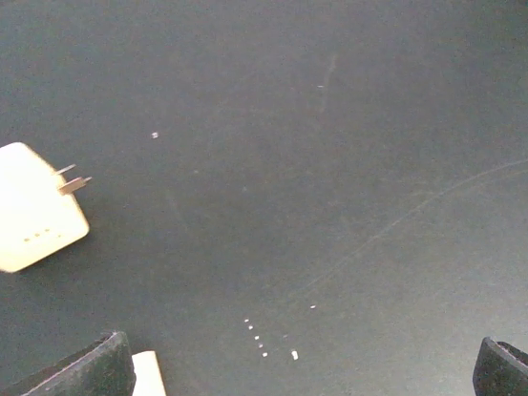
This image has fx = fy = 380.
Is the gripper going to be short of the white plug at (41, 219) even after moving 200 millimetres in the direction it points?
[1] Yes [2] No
[2]
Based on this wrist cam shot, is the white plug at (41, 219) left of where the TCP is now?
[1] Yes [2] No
[1]
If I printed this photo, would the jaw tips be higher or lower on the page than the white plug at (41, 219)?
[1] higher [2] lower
[2]
